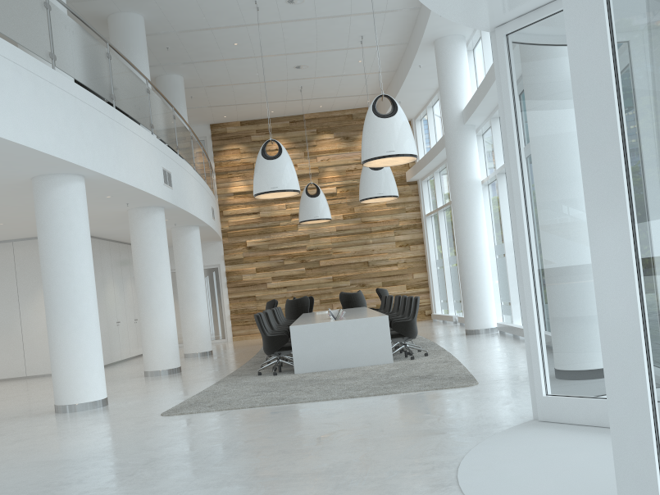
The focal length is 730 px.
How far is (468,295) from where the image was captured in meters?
14.8

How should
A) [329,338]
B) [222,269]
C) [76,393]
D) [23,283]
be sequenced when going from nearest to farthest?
1. [76,393]
2. [329,338]
3. [23,283]
4. [222,269]

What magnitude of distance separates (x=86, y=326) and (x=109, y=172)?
2175 millimetres

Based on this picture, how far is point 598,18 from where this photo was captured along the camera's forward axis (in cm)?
271

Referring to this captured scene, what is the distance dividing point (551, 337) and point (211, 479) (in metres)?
2.73

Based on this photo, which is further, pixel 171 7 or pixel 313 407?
pixel 171 7

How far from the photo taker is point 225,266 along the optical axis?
22392mm

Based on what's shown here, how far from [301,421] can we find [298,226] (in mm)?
15755

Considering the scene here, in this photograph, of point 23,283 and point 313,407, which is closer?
point 313,407

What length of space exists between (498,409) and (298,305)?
11859mm

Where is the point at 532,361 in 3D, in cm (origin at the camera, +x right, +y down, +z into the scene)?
(159, 90, 563)

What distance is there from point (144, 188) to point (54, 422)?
4326 millimetres

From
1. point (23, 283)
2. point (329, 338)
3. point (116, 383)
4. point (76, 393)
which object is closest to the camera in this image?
point (76, 393)

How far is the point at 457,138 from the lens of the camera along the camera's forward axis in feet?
48.9

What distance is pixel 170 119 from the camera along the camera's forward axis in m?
14.4

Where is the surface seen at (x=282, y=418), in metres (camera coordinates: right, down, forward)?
(-0.47, 1.69, 7.12)

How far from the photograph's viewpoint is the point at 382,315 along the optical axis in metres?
11.3

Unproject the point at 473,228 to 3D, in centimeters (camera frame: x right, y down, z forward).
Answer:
(293, -39, 1478)

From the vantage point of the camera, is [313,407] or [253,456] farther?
[313,407]

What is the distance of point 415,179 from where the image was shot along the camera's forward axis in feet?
72.5

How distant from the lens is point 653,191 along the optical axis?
259 cm

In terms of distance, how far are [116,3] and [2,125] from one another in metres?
6.51

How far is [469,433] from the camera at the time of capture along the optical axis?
5453 mm
